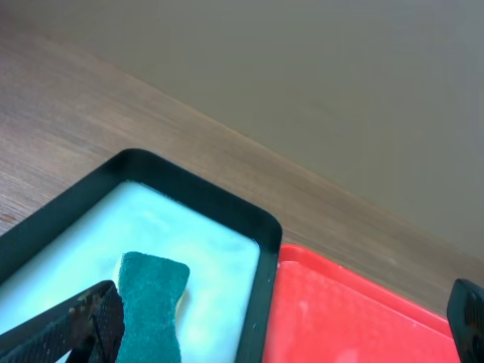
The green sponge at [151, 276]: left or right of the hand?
left
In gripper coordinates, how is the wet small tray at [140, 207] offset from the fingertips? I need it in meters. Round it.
0.15 left, 0.10 down and 0.22 forward
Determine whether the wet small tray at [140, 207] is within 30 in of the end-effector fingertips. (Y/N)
Y.
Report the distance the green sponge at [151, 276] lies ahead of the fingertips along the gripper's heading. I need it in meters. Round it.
0.12
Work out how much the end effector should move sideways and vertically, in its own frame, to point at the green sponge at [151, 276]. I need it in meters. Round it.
0.10 left and 0.10 down
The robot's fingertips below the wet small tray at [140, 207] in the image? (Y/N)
Y.
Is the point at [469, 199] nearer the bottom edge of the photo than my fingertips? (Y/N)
N.
